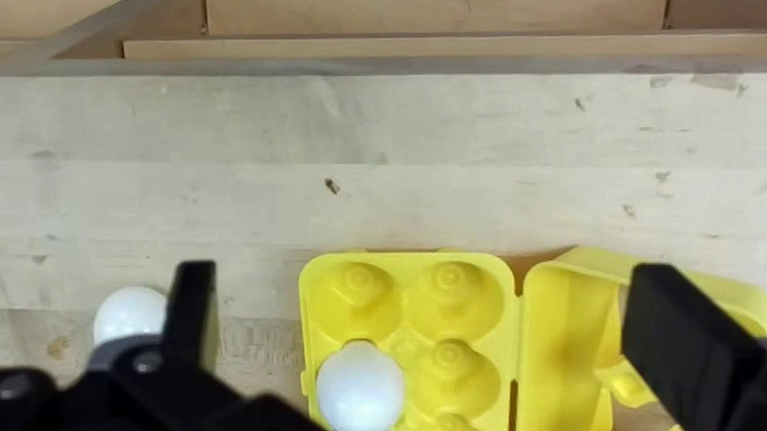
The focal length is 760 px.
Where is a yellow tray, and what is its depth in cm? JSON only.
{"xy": [513, 364], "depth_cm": 37.5}
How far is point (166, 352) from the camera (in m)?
0.118
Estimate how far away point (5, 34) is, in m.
1.230
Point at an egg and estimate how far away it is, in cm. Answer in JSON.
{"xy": [362, 382], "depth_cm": 36.5}
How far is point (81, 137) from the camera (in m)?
0.389
